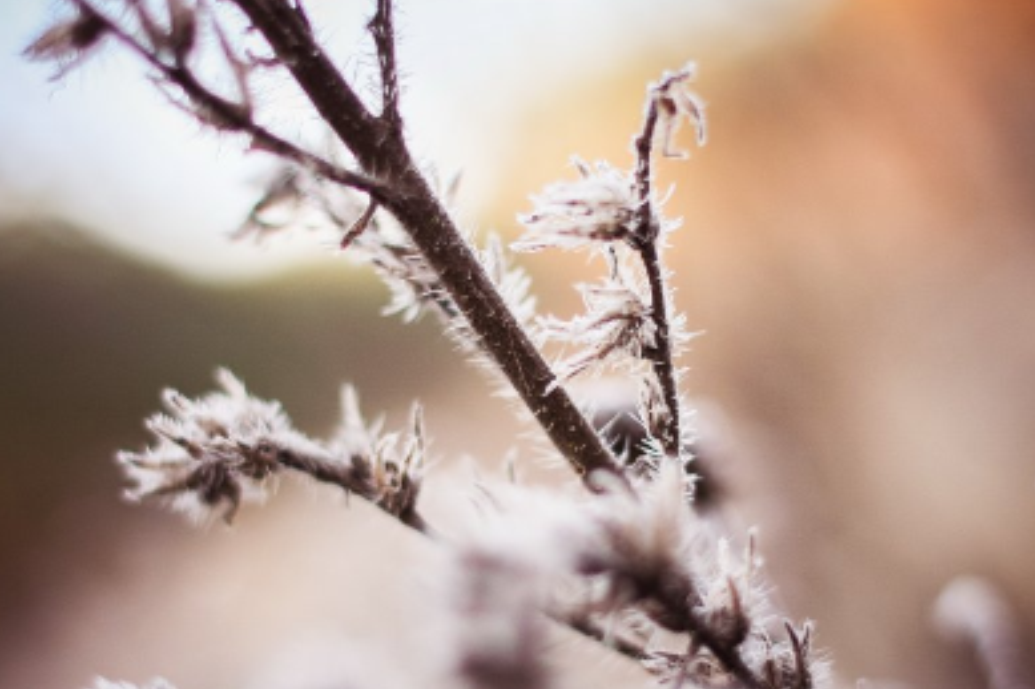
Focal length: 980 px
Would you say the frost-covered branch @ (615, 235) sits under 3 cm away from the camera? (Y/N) N
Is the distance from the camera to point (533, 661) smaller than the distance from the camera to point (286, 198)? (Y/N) Y
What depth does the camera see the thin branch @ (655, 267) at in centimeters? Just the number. 6.3
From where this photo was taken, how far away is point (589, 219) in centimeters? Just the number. 6.0
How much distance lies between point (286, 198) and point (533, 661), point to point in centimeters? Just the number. 4.1
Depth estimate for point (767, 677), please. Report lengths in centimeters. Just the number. 5.9
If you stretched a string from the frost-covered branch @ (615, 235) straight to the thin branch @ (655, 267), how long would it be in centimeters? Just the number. 0.4
